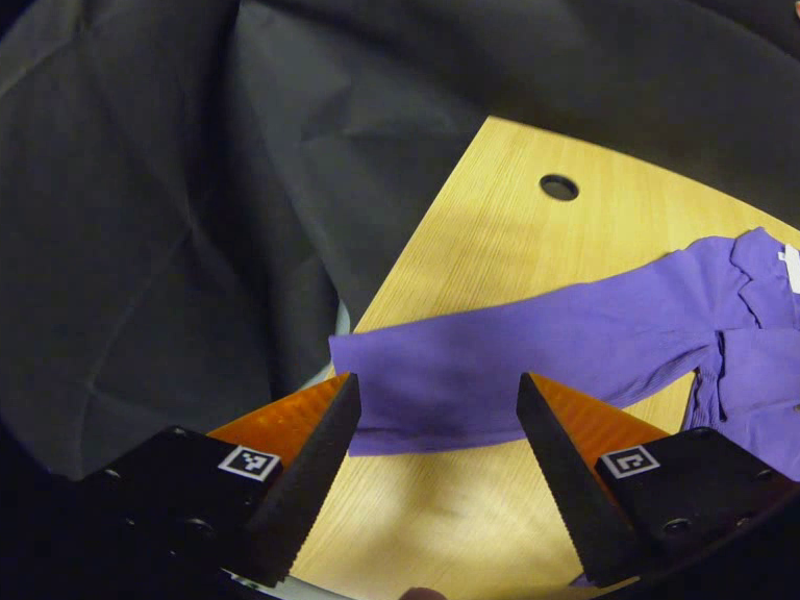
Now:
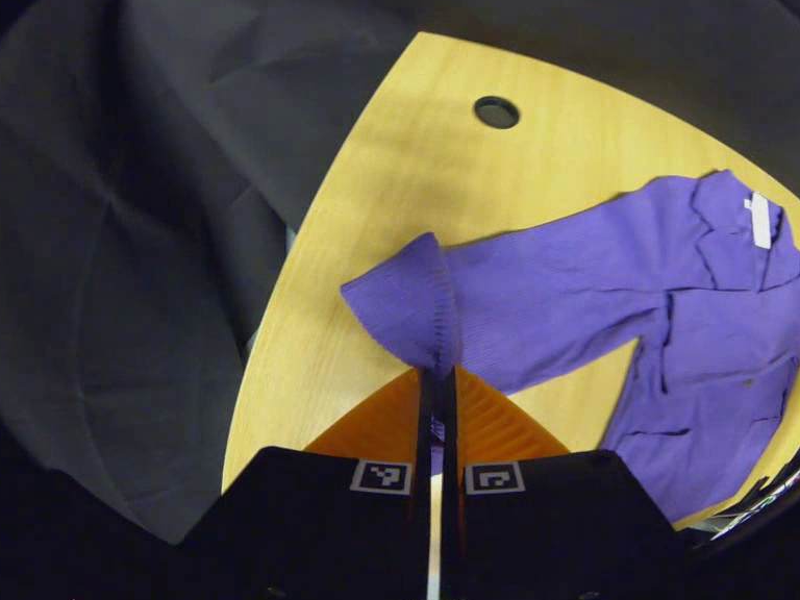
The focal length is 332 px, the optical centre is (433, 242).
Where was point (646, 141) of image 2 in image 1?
[688, 208]
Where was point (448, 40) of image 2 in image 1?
[514, 125]
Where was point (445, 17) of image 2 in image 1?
[512, 103]
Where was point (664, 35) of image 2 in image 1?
[690, 109]
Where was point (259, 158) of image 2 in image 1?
[331, 226]
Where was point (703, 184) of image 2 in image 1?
[740, 242]
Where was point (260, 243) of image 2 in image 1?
[315, 312]
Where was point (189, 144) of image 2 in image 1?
[265, 200]
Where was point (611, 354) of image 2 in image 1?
[673, 385]
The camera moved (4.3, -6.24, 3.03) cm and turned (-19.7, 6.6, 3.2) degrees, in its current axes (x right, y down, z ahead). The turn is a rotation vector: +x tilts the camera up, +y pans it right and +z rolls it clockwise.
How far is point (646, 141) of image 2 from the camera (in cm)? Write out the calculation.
In image 1: (688, 208)
Lens distortion: too large to triangulate
Depth by eye ≈ 36.2 cm
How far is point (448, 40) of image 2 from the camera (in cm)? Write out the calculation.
In image 1: (514, 125)
Lens distortion: too large to triangulate
Depth by eye ≈ 38.6 cm
